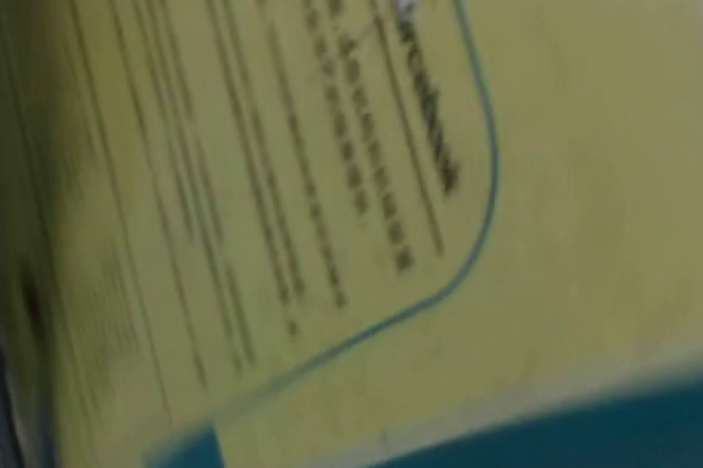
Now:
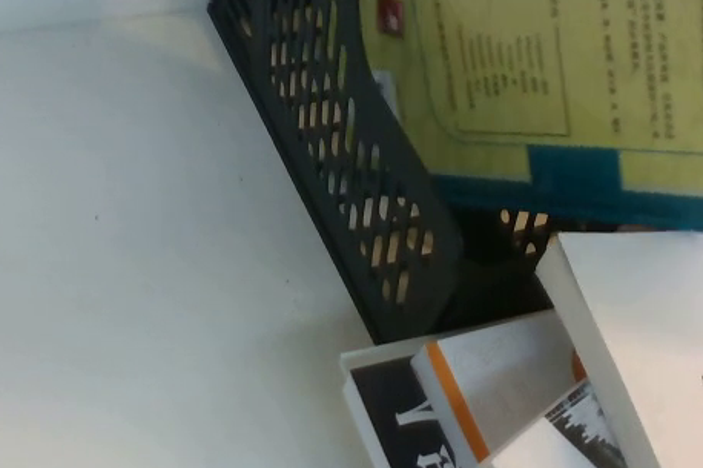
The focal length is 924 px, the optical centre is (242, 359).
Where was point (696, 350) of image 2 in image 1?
out of view
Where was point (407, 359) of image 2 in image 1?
out of view
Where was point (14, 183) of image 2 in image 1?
out of view
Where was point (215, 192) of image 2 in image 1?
out of view
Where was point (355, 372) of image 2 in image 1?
out of view
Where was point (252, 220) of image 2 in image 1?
out of view
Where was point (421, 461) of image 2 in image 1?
out of view
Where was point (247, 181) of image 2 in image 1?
out of view
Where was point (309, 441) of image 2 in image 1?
out of view
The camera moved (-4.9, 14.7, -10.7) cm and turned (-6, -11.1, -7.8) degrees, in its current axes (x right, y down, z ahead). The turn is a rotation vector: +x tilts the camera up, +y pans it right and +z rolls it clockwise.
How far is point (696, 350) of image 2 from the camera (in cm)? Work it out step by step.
Match in image 1: out of view, so can't triangulate
Estimated depth ≈ 33.8 cm
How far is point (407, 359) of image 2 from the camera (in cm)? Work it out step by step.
Match in image 1: out of view, so can't triangulate
Estimated depth ≈ 38.5 cm
